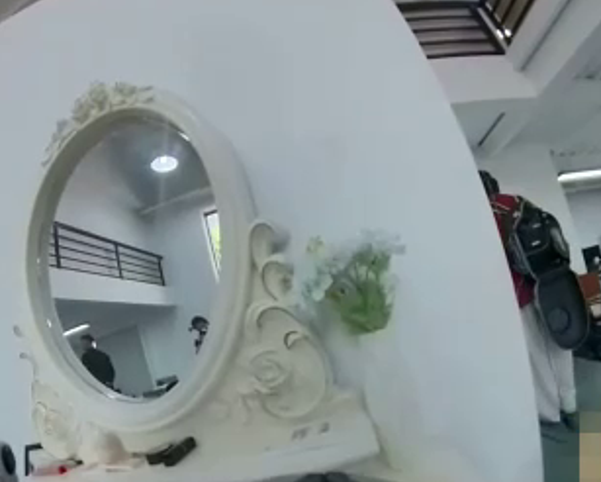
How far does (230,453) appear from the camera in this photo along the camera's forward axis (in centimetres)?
36.9

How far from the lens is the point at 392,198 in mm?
497

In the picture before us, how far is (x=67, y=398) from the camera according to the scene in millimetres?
444

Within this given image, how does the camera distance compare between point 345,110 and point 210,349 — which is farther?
point 345,110

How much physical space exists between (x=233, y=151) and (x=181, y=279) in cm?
23.5

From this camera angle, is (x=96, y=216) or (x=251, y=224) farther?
(x=96, y=216)

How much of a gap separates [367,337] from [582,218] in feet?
17.191

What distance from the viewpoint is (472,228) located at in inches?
18.53

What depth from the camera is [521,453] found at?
34.5 centimetres

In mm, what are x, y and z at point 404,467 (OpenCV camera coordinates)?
(142, 305, 312)

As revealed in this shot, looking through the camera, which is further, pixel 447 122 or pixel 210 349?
pixel 447 122

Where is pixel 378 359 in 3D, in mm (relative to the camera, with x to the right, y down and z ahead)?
(105, 156, 364)

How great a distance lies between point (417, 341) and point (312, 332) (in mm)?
171

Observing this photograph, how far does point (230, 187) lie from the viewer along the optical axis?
1.600 ft

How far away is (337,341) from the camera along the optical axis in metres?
0.420

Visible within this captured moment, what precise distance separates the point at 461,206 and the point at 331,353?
1.102ft

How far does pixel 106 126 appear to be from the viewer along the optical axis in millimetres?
593

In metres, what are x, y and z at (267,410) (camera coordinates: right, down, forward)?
(-0.055, 0.253, 0.398)

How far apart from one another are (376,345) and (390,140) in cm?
36.5

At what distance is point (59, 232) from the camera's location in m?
0.569

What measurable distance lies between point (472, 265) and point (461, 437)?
11.51 inches
